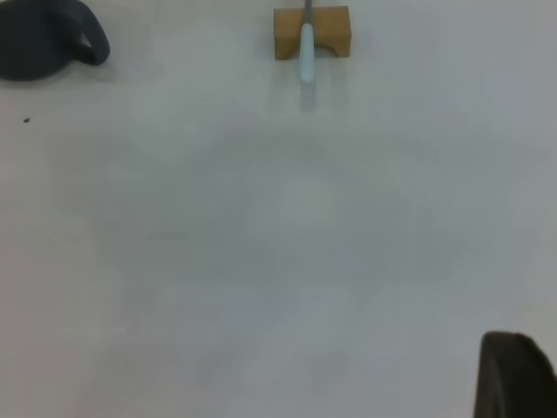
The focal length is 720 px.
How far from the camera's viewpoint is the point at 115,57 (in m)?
0.581

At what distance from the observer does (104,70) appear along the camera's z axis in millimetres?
576

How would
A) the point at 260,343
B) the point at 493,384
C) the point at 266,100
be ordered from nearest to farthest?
the point at 493,384 < the point at 260,343 < the point at 266,100

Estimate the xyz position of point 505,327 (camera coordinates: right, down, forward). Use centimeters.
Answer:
(15.3, 8.0, 48.8)

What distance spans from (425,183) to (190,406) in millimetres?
232

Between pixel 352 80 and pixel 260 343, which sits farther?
pixel 352 80

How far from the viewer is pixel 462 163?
1.784 ft

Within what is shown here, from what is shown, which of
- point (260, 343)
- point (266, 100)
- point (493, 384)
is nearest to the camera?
point (493, 384)

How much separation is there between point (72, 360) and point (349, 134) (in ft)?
0.846

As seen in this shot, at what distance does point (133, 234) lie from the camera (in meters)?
0.514

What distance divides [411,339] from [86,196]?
0.252 m

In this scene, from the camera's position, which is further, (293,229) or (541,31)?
(541,31)

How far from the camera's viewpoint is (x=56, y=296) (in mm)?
493

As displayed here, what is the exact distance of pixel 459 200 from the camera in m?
0.530

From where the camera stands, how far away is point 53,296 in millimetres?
493

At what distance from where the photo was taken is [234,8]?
23.84 inches

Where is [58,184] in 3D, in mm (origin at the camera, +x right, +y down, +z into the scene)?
(-161, -18, 530)

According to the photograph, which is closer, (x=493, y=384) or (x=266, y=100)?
(x=493, y=384)

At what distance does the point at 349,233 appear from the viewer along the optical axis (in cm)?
51.8

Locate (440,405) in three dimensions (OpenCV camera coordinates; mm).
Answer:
(104, 126, 464)

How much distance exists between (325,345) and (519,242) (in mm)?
161

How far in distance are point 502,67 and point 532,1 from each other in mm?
80

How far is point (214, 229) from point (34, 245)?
125 mm
